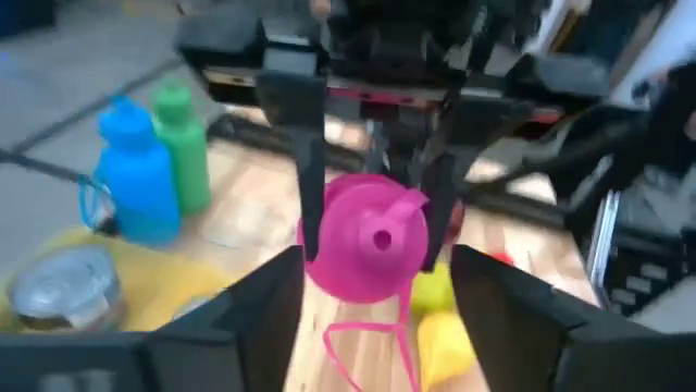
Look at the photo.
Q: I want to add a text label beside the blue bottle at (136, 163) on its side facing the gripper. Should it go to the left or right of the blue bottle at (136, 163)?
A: right
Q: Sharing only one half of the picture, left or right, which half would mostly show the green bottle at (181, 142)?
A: left
